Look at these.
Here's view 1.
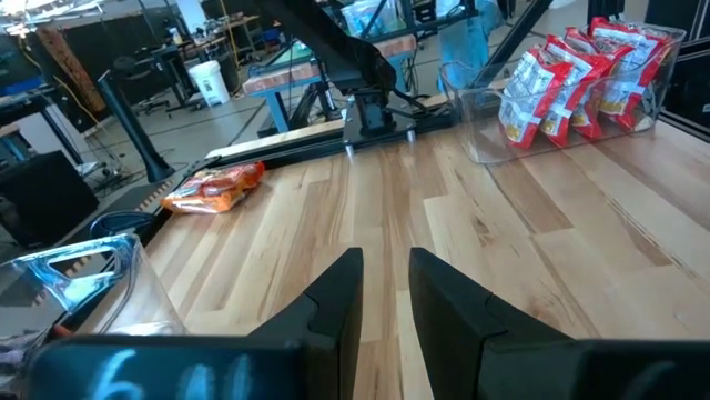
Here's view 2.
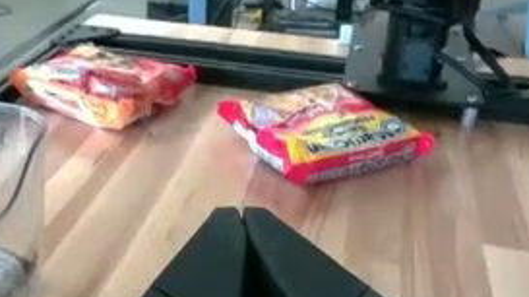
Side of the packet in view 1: right.
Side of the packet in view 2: left.
